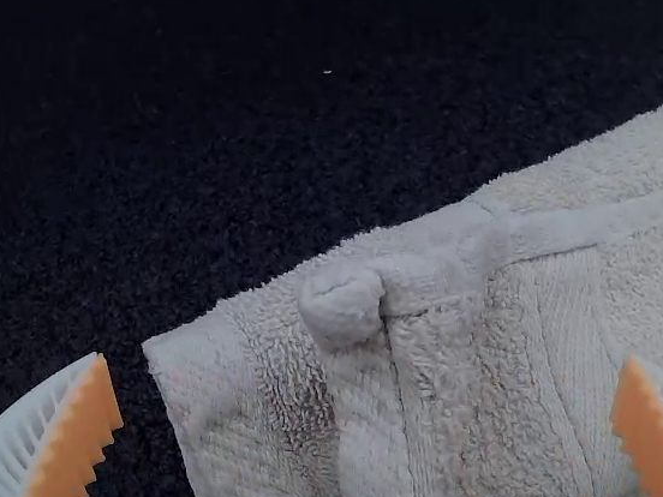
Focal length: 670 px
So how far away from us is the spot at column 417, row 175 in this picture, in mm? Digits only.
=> 188
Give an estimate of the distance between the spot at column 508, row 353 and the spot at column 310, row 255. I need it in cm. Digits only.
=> 6.3
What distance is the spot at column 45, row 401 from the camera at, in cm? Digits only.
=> 10.0
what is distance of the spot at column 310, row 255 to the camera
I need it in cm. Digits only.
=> 17.6
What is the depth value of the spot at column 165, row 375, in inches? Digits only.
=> 4.7
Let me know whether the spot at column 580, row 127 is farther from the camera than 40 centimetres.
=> no
